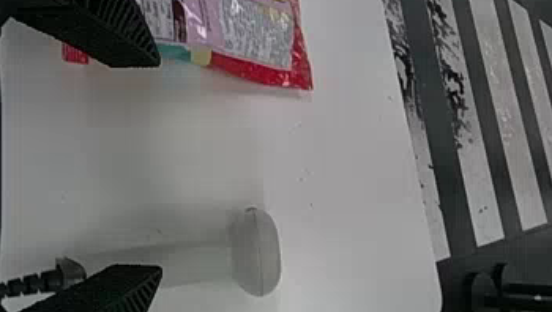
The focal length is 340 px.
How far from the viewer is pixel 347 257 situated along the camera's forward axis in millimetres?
385

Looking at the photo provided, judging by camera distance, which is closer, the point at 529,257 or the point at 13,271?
the point at 13,271

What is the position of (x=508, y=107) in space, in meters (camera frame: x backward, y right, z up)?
(-2.792, 1.948, 0.404)

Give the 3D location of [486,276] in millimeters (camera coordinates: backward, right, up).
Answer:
(-1933, 1232, -707)

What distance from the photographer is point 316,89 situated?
416 mm

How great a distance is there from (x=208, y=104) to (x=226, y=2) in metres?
0.092

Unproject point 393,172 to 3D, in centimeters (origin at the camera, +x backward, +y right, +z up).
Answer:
(-46.8, 16.3, -2.3)

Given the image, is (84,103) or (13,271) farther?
(84,103)

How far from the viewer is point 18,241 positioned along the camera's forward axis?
22.5cm

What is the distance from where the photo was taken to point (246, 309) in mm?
303

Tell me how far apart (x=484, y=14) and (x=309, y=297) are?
343.7cm

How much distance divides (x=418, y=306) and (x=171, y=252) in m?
0.340

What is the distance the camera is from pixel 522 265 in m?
2.334

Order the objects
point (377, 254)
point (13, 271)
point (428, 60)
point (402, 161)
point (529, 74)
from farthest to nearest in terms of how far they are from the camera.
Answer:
point (529, 74)
point (428, 60)
point (402, 161)
point (377, 254)
point (13, 271)

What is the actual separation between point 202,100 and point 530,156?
3405 millimetres

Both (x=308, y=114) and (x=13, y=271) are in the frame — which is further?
(x=308, y=114)

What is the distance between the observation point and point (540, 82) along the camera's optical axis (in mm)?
3463

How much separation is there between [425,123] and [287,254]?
187.3 cm

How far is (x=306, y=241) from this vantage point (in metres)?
0.357

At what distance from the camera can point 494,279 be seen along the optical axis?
2.059 meters

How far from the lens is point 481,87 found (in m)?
2.564

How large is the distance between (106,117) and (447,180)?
206.8 centimetres

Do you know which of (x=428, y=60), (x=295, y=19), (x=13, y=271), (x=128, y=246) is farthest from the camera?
(x=428, y=60)
